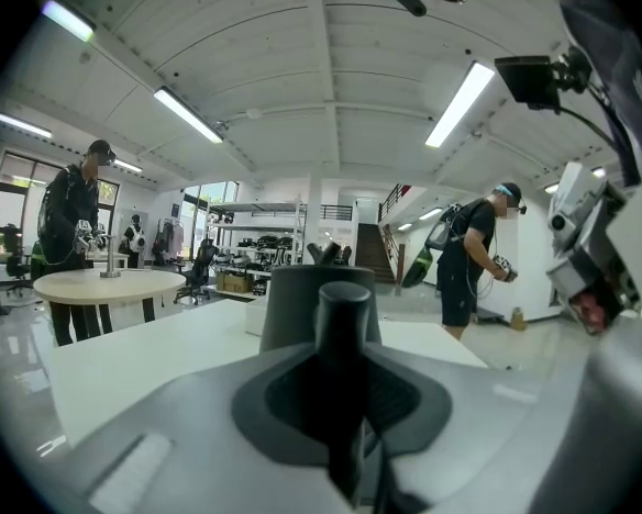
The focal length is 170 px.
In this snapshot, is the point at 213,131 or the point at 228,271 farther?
the point at 228,271

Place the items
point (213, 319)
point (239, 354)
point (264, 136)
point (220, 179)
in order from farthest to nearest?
point (220, 179) → point (264, 136) → point (213, 319) → point (239, 354)

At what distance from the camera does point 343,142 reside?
2.433 m

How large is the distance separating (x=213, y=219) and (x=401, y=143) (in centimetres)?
374.1

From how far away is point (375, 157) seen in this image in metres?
2.737

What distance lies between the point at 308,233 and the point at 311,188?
92.8cm

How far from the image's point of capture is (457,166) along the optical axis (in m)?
2.088

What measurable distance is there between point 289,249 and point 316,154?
1897 millimetres

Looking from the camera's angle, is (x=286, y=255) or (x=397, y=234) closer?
(x=286, y=255)

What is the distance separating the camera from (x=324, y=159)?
3.050 m

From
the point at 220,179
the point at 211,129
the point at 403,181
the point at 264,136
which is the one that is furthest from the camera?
the point at 220,179

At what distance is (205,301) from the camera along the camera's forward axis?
265.4 cm

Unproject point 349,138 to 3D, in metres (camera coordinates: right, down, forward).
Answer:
(0.424, -1.918, 2.333)

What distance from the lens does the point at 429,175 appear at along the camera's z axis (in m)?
2.843

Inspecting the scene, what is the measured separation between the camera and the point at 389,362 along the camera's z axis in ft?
0.227

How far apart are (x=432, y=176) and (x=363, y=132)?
184.4 centimetres

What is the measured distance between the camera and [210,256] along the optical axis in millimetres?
2671

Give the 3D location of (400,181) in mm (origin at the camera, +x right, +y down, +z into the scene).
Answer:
(1597, -1547, 2982)

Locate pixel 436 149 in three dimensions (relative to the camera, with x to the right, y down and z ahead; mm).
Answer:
(1884, -1804, 2096)

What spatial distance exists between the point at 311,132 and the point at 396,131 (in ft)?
4.224

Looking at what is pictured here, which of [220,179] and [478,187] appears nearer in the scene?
[478,187]

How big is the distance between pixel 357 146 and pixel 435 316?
337.7cm

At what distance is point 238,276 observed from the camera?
285.7 centimetres
